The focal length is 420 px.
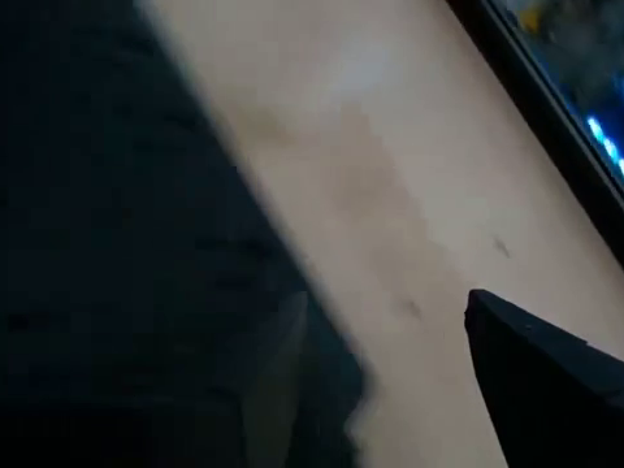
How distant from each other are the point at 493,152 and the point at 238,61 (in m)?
0.160

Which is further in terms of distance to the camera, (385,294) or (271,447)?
(385,294)

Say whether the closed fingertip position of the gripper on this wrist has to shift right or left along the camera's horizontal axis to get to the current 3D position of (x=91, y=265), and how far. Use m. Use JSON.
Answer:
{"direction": "left", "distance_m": 0.082}

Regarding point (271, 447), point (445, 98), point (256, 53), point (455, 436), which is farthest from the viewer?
point (445, 98)

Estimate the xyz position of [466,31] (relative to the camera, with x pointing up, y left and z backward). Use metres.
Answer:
(0.153, -0.117, -0.309)

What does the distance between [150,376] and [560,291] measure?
0.210 metres

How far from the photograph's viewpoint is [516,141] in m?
0.272

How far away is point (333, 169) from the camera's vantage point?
19.6 centimetres

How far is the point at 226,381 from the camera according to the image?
0.062 m

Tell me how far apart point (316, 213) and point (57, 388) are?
0.108 metres

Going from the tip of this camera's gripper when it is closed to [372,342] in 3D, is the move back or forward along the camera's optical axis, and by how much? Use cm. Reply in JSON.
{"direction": "forward", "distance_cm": 5.6}

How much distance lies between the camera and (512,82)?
29.4cm

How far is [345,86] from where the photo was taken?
0.226 m

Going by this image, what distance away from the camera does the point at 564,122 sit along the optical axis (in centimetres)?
27.5

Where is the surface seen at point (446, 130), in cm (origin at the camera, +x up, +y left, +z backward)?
(6.2, -8.0, -24.6)

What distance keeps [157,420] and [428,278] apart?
16.5 cm

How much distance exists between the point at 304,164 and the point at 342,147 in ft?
0.083

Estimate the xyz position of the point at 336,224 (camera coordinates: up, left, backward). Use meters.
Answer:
(0.004, -0.011, -0.182)

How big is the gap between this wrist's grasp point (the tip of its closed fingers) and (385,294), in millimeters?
70

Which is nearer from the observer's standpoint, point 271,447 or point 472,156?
point 271,447

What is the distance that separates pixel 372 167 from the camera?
0.207 meters

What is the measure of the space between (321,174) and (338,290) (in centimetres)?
5.5

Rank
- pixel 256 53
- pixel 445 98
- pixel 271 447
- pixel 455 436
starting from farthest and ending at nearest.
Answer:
pixel 445 98 > pixel 256 53 > pixel 455 436 > pixel 271 447

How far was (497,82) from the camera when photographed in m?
0.295

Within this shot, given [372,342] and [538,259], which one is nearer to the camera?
[372,342]

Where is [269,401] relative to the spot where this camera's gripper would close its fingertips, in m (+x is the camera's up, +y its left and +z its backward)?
(-0.009, 0.026, 0.036)

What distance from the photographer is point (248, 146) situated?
18.3 cm
